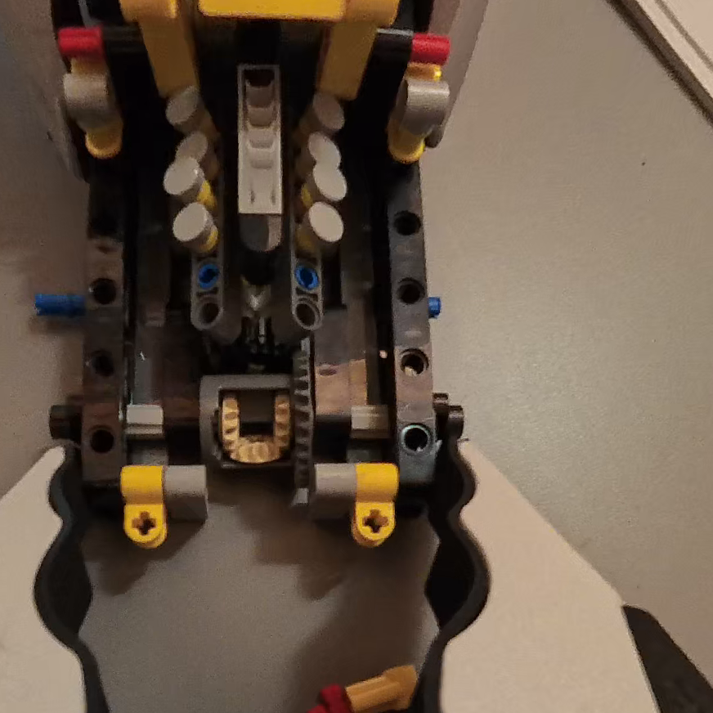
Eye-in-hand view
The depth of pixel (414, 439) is 13.9 centimeters.
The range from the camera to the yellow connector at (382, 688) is 12.6 centimeters.
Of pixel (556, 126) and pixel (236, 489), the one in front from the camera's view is pixel (236, 489).
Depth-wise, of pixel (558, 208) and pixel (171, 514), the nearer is pixel (171, 514).
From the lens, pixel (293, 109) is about 14.8 centimeters away.
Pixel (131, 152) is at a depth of 15.4 centimeters.
